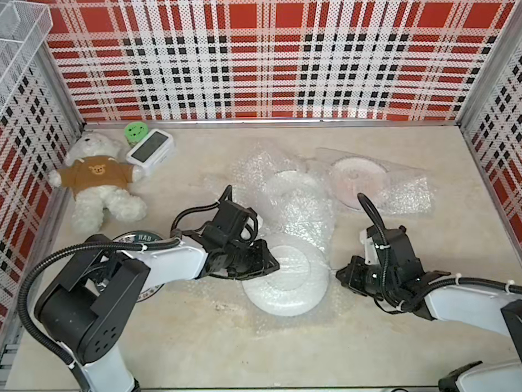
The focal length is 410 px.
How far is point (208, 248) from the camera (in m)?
0.684
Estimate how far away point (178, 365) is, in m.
0.809
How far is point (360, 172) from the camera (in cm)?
110.3
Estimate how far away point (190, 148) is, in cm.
118.5
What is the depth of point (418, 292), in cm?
66.0
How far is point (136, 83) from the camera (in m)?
1.180
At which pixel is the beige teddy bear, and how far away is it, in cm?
(102, 180), 102.4 cm
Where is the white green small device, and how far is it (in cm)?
(146, 155), 110.0 cm
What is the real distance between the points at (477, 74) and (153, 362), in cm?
110.3
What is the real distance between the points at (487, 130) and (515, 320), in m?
0.851
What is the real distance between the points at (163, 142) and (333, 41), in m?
0.536
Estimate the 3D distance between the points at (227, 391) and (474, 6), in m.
1.026
